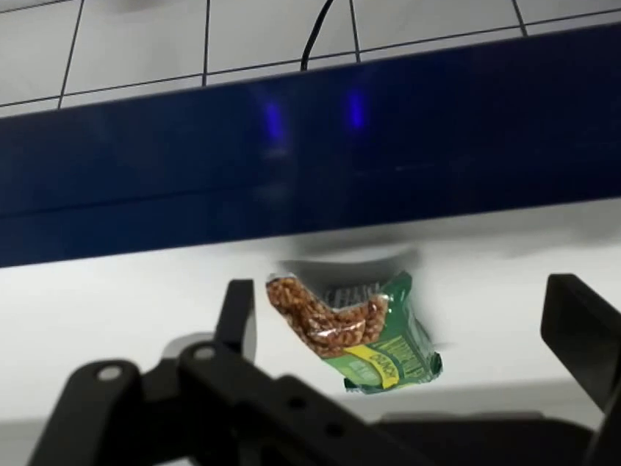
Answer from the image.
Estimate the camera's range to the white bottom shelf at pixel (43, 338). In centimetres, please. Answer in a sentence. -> Looking through the camera, the white bottom shelf at pixel (43, 338) is about 25.1cm away.
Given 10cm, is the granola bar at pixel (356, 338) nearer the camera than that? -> No
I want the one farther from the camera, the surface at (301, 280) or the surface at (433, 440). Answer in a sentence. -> Of the surface at (301, 280) and the surface at (433, 440), the more distant from the viewpoint is the surface at (301, 280).
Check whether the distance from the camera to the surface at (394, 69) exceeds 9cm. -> Yes
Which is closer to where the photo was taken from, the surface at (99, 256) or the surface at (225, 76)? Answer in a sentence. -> Between the surface at (99, 256) and the surface at (225, 76), the one closer to the camera is the surface at (99, 256).
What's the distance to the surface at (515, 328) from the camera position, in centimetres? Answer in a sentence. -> The range from the camera to the surface at (515, 328) is 26.6cm.
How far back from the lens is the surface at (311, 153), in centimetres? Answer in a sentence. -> The distance from the camera to the surface at (311, 153) is 19.1cm.
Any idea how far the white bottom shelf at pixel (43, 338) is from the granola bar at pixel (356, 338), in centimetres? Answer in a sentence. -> The estimated distance from the granola bar at pixel (356, 338) to the white bottom shelf at pixel (43, 338) is 15.2cm.
